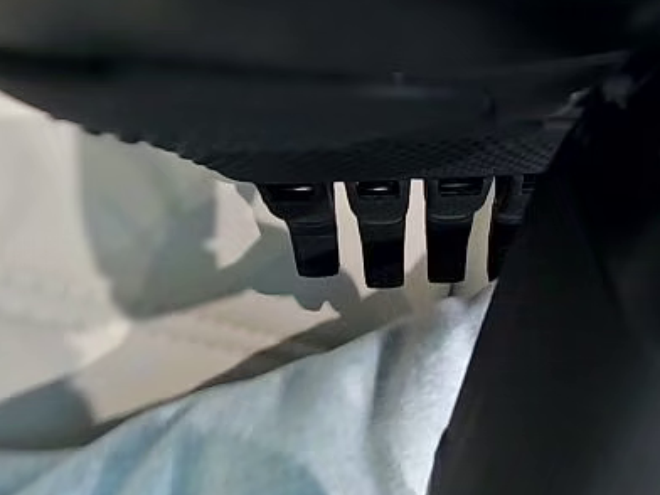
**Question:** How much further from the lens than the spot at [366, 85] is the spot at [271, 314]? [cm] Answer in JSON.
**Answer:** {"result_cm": 10.1}

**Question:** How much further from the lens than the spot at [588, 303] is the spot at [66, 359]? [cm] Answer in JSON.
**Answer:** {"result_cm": 10.2}

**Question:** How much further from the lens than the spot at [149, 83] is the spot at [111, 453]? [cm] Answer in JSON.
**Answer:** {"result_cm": 7.4}

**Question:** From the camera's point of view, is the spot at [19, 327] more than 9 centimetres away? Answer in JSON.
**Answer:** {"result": true}

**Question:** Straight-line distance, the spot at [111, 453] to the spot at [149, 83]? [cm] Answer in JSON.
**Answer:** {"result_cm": 10.7}

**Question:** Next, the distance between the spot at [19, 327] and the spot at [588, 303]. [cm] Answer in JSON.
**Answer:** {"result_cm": 16.4}

